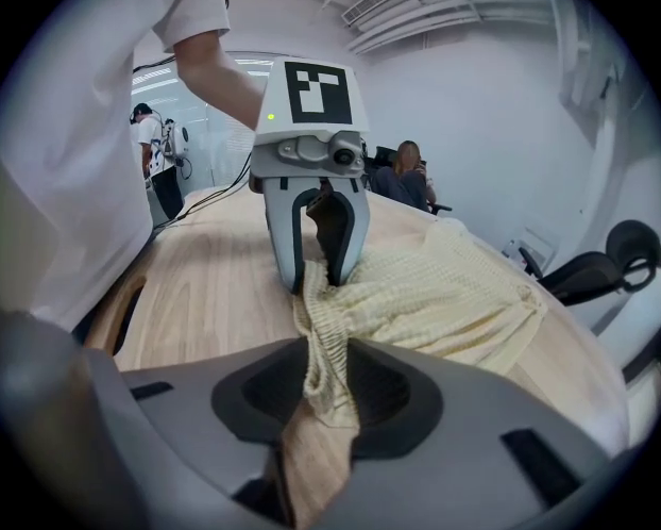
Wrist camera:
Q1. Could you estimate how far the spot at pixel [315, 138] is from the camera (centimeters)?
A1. Depth: 11.0 cm.

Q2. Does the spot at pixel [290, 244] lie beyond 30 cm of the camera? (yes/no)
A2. No

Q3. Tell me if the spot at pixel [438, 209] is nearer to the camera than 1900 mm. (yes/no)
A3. Yes

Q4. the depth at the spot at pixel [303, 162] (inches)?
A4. 4.6 in, roughly.

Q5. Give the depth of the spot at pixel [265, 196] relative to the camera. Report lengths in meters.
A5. Around 0.117 m.

